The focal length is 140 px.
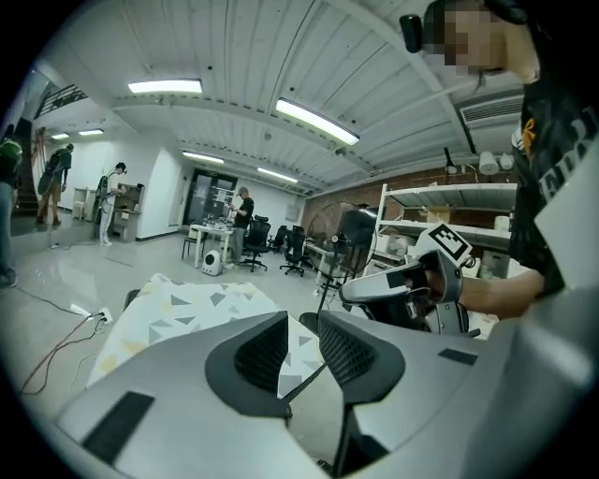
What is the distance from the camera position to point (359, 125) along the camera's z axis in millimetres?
1864

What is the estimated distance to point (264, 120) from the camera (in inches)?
79.58

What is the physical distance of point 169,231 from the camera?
3738mm

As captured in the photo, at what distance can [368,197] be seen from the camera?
304.3 cm

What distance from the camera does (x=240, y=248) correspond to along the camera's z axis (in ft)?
9.247

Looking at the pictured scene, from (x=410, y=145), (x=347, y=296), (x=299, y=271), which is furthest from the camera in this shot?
(x=299, y=271)

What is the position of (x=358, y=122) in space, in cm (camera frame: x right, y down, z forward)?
(92.1, -190.8, 179.0)

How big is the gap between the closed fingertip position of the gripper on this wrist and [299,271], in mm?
3691

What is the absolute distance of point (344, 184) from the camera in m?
3.765

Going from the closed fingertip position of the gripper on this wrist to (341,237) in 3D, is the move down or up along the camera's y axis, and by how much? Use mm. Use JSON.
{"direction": "up", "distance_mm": 88}

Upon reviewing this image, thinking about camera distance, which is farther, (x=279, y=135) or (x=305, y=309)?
(x=279, y=135)

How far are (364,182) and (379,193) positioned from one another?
0.541m

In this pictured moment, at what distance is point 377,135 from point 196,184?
19.747 feet

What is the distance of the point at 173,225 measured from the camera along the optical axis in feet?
13.002

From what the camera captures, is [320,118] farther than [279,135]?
No

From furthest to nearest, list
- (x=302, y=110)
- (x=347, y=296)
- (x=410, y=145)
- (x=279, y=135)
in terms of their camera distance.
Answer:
(x=279, y=135), (x=410, y=145), (x=302, y=110), (x=347, y=296)

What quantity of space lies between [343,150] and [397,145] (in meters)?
1.028

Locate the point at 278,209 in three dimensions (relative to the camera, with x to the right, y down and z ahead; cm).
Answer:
(-85.4, -116.5, 512.8)

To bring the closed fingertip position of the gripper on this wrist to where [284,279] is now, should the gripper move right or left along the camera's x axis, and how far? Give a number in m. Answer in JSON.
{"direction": "left", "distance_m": 0.366}

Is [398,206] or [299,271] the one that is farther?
[299,271]

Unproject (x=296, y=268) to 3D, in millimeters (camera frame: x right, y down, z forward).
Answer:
(-139, 751, 3674)

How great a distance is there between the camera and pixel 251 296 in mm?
697

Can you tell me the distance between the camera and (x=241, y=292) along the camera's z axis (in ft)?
2.322

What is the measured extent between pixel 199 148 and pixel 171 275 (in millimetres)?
3804

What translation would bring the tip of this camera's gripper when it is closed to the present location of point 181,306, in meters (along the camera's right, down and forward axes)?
(-0.482, 0.207, 0.318)

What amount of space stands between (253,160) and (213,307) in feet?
14.769

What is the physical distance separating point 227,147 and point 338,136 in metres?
3.319
